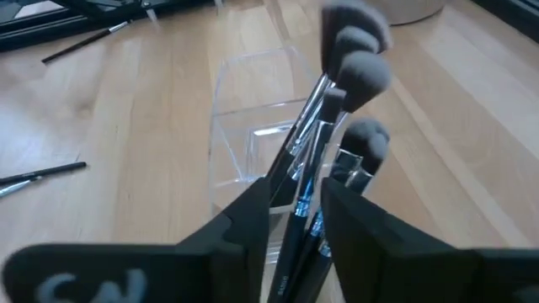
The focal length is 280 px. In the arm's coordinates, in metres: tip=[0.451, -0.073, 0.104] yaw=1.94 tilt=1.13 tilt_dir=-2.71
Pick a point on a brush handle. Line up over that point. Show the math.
Brush handle: pixel (29, 176)
Spot straight below the gripper: (300, 231)
Gap right in the image ~ -0.286 m
Gap up in the image ~ 0.118 m
Image right, in the arm's axes = (cos(yaw), sin(yaw)) = (cos(1.94), sin(1.94)) = (-0.361, 0.933)
Image up, in the arm's axes = (-sin(yaw), cos(yaw)) = (-0.933, -0.361)
Move = gap right * image right + gap up * image up = -0.286 * (-0.361, 0.933) + 0.118 * (-0.933, -0.361) = (-0.007, -0.309) m
Goal = tip + move = (0.451, -0.073) + (-0.007, -0.309) = (0.444, -0.382) m
Distance to move = sqrt((-0.007)**2 + (-0.309)**2) = 0.309 m
Lined up to begin with (within 0.02 m)? 0.309 >= 0.02, so no
